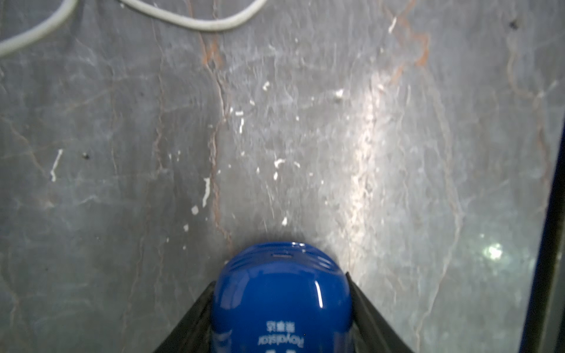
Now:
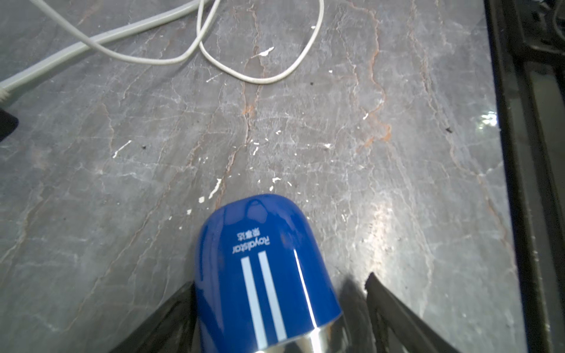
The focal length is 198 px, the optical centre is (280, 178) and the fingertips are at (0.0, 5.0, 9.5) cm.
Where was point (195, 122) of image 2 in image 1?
[138, 96]
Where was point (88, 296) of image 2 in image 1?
[123, 330]
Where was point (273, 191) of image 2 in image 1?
[279, 180]
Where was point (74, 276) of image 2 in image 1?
[98, 318]
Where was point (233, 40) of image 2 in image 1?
out of view
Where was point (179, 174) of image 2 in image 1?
[152, 184]
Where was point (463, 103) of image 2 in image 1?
out of view
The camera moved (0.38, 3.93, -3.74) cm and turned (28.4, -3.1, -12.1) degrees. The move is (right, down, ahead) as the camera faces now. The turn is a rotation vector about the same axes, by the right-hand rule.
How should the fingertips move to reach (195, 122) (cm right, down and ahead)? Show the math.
Same point in image 1: (138, 96)
Lens distortion: small
Without the rotation = (138, 96) rotated by (-28.4, 3.1, 12.1) degrees = (174, 176)
Shift in y = 176 - 122 = 54 px
Pixels from centre = 176 - 178 = -2 px
Depth = (focal length * move down - pixels from centre * move ahead) / shift = (198 * 3.93 - (-2) * (-3.74)) / 54 = (778.14 - 7.48) / 54 = 770.66 / 54 = 14.3 cm
Right of the camera ~ -6.2 cm
Down from the camera ~ -3.8 cm
From the fingertips = (right, down, depth) - fingertips = (-6.2, -3.8, 14.3) - (0.0, 5.0, 9.5) = (-6.2, -8.8, 4.8) cm
Would closing now pinch that exact spot? no
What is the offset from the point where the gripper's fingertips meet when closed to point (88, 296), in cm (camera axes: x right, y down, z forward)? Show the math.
Same point in image 1: (123, 330)
Lens distortion: small
Without the rotation = (123, 330) rotated by (-28.4, 3.1, 12.1) degrees = (-29, 503)
Shift in y = 503 - 296 = 207 px
Pixels from centre = 503 - 178 = 325 px
Depth = (focal length * move down - pixels from centre * move ahead) / shift = (198 * 3.93 - 325 * (-3.74)) / 207 = (778.14 - (-1215.5)) / 207 = 1993.64 / 207 = 9.6 cm
Right of the camera ~ -9.4 cm
Down from the camera ~ 5.4 cm
From the fingertips = (right, down, depth) - fingertips = (-9.4, 5.4, 9.6) - (0.0, 5.0, 9.5) = (-9.4, 0.4, 0.1) cm
Would closing now pinch that exact spot? no
